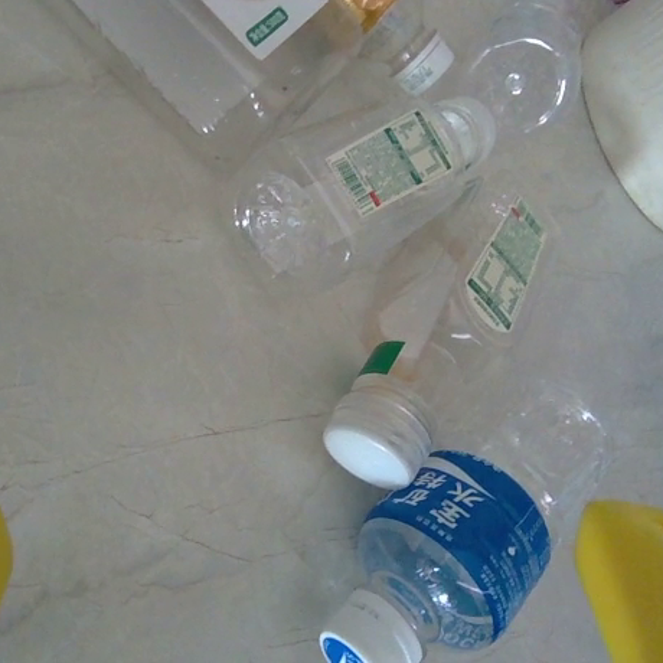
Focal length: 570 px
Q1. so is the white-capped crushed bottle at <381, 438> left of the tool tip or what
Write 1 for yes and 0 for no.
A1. 0

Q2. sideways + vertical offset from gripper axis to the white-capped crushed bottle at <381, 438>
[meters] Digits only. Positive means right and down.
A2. 0.034, 0.059

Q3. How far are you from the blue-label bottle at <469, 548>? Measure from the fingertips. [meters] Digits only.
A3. 0.128

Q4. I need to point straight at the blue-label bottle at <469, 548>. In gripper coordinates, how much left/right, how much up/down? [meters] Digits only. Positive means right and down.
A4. 0.063, 0.085

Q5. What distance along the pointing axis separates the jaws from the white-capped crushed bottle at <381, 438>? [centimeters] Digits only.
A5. 10.1

